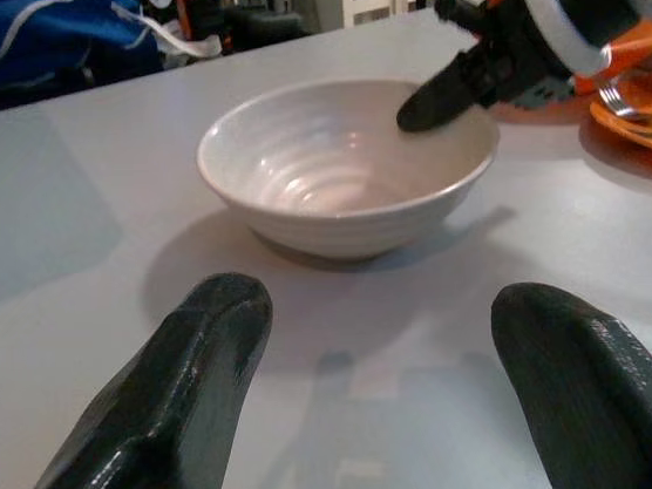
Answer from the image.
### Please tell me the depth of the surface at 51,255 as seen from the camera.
Looks like 30.1 centimetres.

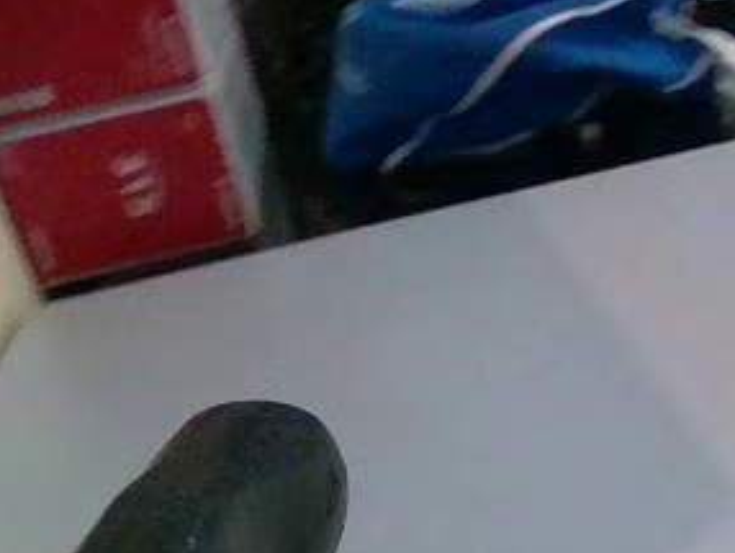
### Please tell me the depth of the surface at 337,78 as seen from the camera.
Looks like 83.0 centimetres.

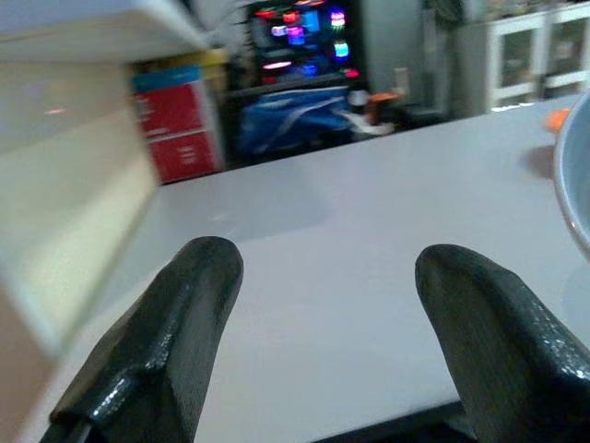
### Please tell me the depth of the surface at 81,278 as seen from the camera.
Looks like 46.0 centimetres.

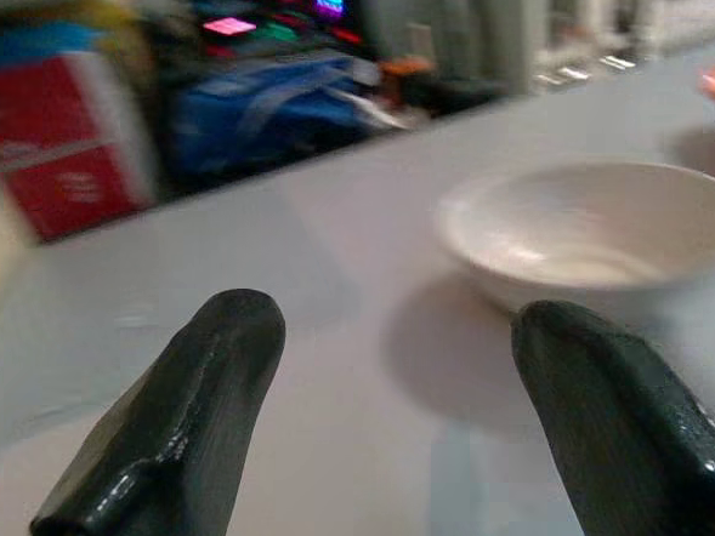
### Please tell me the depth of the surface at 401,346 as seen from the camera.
Looks like 30.3 centimetres.

